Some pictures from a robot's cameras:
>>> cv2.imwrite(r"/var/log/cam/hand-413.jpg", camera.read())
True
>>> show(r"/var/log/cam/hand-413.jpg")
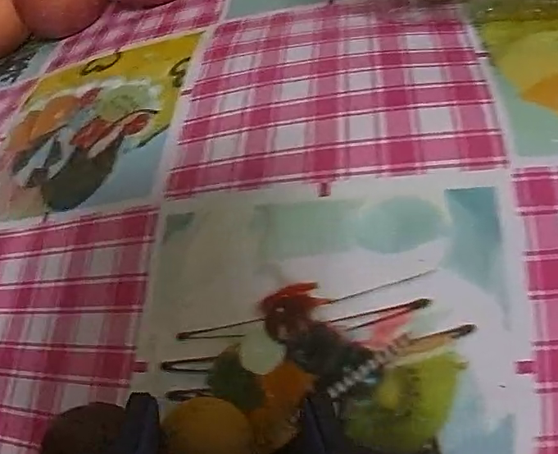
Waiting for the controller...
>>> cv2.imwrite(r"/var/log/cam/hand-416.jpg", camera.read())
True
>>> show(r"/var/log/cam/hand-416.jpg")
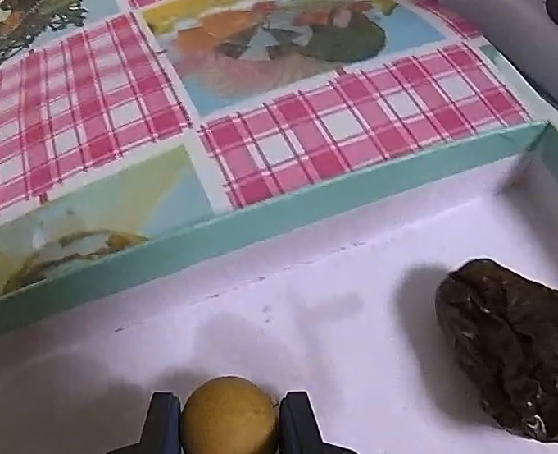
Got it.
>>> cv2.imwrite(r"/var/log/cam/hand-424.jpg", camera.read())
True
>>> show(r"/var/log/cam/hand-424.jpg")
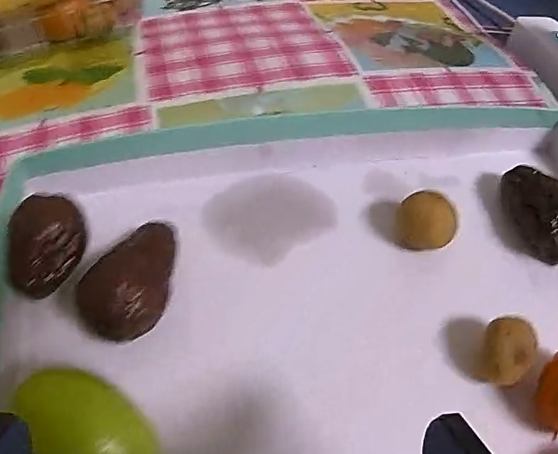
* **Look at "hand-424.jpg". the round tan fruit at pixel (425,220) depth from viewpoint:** 198mm
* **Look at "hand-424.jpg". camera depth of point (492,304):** 194mm
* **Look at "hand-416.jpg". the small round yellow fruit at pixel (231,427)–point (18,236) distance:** 105mm
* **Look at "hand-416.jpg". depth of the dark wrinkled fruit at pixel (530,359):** 100mm
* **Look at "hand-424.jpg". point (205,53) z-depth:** 291mm
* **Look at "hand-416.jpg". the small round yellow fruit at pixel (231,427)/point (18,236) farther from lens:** Point (18,236)
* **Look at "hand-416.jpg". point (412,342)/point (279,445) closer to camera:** Point (279,445)
